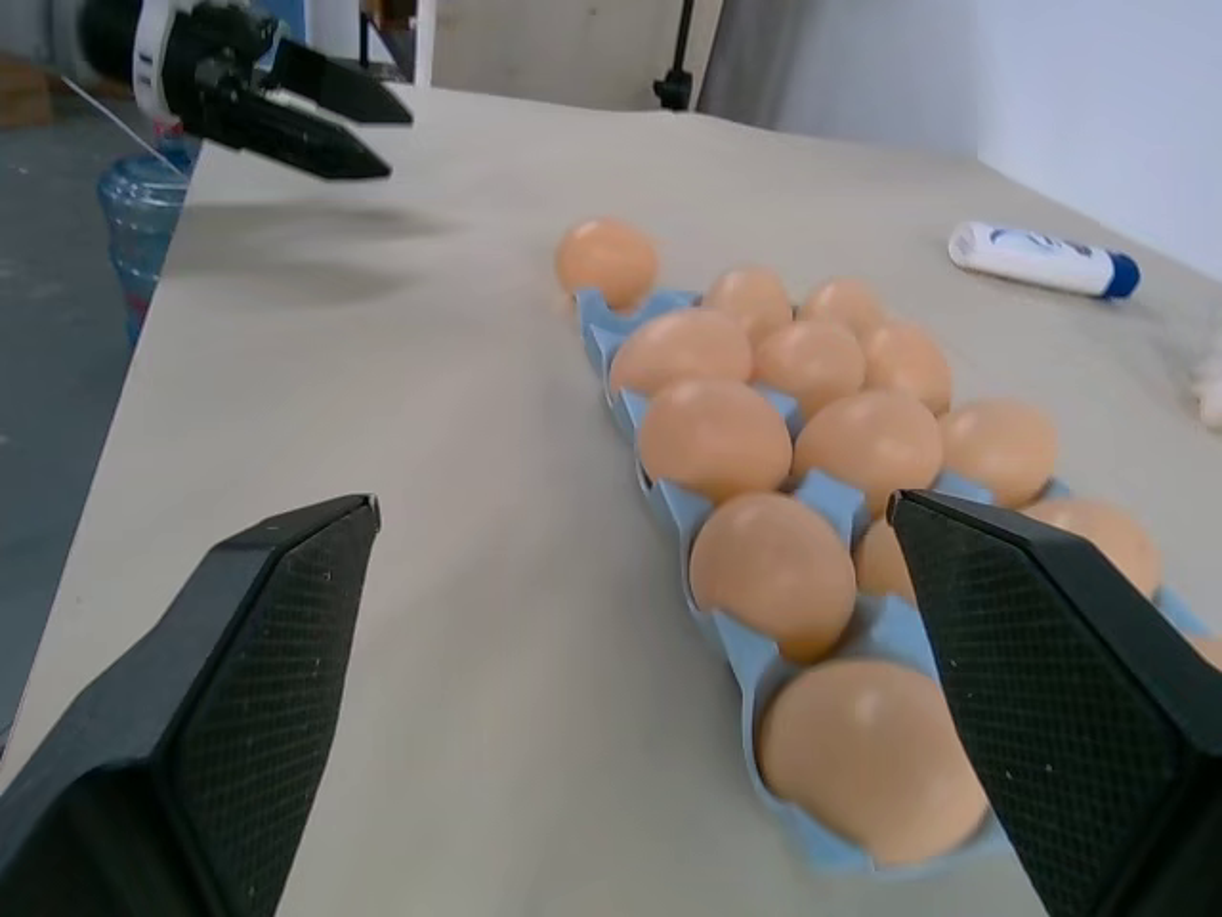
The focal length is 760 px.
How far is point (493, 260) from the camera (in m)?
0.39
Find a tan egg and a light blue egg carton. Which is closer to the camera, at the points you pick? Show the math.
Tan egg: at (875, 440), depth ≈ 23.5 cm
Light blue egg carton: at (884, 629), depth ≈ 18.8 cm
Depths: 18.8 < 23.5
Closer to the camera: light blue egg carton
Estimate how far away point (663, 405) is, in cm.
22.7
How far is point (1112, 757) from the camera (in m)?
0.06
